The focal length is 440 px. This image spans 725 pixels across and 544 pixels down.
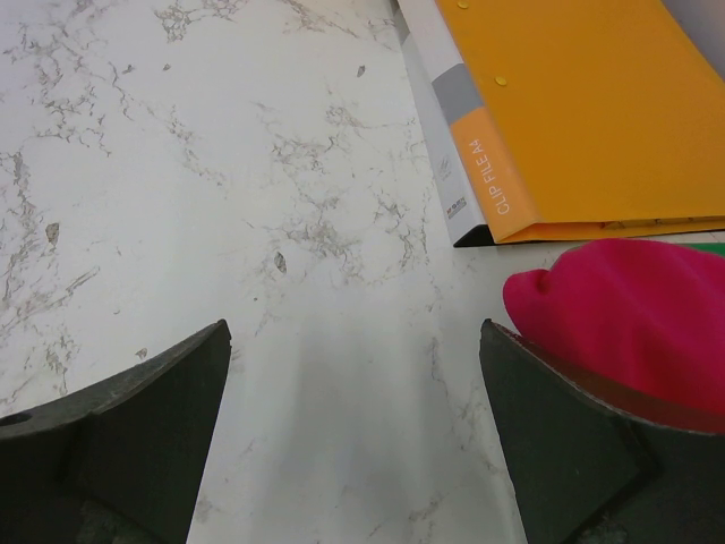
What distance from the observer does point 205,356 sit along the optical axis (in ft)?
0.414

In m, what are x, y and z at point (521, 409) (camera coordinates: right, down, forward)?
(0.041, 0.035, 0.113)

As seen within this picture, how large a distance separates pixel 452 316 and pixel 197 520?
145 millimetres

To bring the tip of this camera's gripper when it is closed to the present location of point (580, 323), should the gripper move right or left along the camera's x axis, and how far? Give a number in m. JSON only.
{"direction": "right", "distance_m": 0.065}

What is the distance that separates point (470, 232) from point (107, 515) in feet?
0.663

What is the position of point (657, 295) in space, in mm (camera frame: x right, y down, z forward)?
(89, 7, 131)

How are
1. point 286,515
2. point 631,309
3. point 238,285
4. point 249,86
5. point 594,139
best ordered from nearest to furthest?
point 631,309
point 286,515
point 238,285
point 594,139
point 249,86

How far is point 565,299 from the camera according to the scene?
0.129 metres

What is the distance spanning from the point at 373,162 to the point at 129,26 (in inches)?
9.30

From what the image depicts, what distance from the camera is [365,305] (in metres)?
0.228

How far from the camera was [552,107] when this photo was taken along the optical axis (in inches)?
10.72

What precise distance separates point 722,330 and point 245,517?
6.96 inches

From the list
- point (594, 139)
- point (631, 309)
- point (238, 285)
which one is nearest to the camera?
point (631, 309)

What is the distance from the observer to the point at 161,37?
33.9 centimetres

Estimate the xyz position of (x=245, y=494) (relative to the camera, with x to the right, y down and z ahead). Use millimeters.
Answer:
(-47, 91, 181)

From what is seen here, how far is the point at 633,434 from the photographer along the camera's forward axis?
2.65 inches

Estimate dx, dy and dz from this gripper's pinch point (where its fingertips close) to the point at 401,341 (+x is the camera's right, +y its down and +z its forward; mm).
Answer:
(22, 13, 69)

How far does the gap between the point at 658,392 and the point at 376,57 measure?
11.88 inches

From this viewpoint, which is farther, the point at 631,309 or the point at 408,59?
the point at 408,59

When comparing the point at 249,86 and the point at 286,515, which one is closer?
the point at 286,515

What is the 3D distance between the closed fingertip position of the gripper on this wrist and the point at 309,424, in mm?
69

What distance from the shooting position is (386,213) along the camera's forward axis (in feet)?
0.852

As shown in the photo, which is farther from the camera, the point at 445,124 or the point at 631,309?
the point at 445,124

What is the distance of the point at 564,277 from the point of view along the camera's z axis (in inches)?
5.28

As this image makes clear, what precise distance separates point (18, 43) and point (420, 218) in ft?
1.078

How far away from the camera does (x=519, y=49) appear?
0.302 metres

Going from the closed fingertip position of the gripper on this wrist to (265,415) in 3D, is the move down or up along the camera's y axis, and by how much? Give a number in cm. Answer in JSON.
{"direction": "down", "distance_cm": 4.3}
